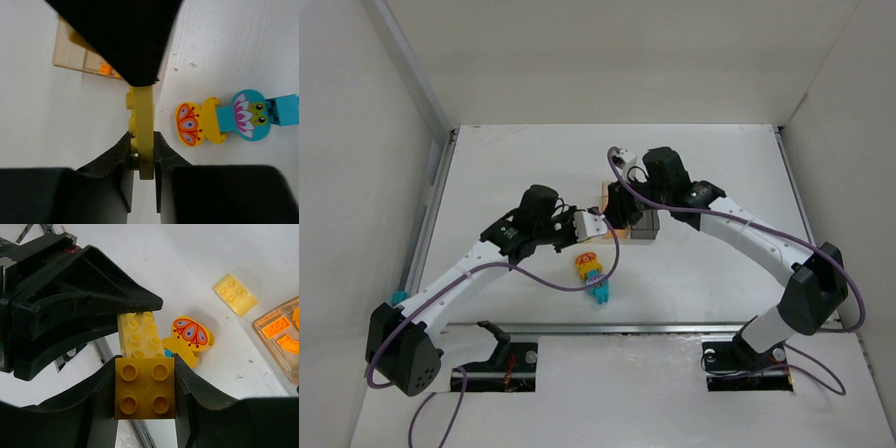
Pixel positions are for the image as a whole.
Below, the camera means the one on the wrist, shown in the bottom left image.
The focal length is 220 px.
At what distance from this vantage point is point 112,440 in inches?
4.22

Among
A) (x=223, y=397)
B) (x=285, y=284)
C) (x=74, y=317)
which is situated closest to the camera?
(x=223, y=397)

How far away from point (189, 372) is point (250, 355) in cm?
23.1

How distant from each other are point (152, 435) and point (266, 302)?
281 mm

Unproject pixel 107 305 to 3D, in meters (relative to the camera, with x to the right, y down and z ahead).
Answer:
(-0.031, -0.022, 0.162)

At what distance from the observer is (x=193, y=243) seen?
0.354 metres

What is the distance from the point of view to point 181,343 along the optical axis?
0.321 m

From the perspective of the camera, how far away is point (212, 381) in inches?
12.94

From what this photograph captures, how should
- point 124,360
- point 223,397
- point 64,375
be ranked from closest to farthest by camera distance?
1. point 223,397
2. point 124,360
3. point 64,375

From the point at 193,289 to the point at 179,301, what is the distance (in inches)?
1.13

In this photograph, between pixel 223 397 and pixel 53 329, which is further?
pixel 53 329

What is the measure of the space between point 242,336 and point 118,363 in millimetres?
240

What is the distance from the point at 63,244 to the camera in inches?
6.62

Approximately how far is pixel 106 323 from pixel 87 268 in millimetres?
46

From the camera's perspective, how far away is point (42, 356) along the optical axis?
14.5 centimetres

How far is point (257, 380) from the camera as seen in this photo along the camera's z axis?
297mm

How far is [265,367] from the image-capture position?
11.51 inches

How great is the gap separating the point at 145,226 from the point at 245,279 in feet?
0.713

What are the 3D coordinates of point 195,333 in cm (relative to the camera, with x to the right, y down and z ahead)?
(6.6, -0.4, 31.3)

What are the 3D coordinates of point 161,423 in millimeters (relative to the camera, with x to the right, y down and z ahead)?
(21, 148, 371)

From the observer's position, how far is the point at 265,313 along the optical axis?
0.960 feet

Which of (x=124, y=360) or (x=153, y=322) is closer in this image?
(x=124, y=360)

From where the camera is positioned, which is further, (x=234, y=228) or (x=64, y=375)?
(x=64, y=375)
